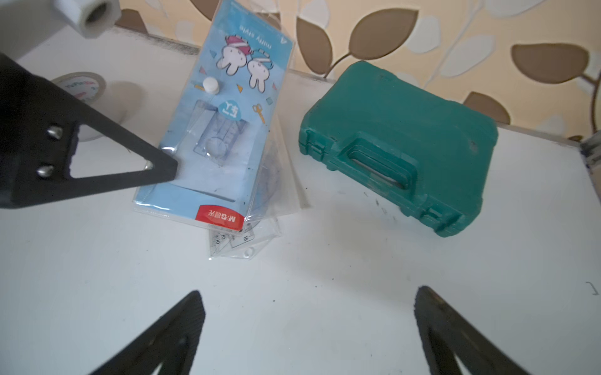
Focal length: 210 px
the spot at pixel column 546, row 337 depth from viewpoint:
228 mm
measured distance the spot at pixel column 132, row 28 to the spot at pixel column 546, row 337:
854 mm
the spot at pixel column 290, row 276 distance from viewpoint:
245 mm
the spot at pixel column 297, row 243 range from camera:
263 mm
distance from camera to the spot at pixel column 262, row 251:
256 mm
